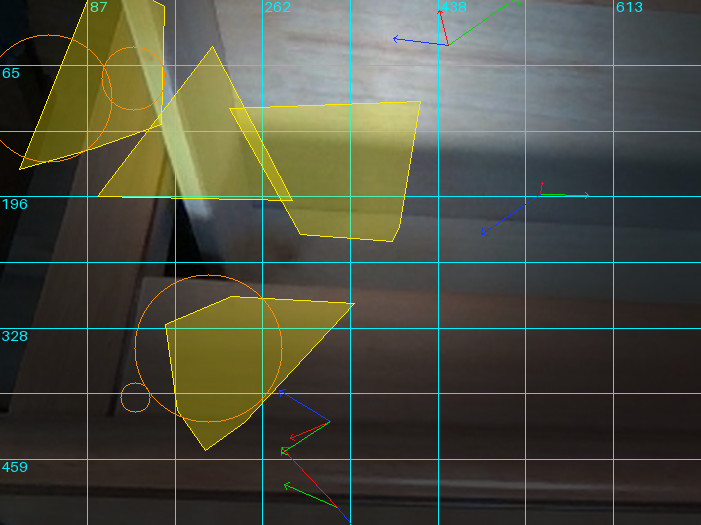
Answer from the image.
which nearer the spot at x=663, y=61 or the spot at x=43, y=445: the spot at x=43, y=445
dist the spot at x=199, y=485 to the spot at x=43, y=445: 56 mm
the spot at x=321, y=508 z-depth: 340 mm
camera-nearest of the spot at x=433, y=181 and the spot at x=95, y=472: the spot at x=95, y=472
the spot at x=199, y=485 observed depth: 334 mm
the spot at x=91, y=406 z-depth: 355 mm
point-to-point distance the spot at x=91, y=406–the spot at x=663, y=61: 288 mm
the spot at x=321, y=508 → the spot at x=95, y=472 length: 81 mm
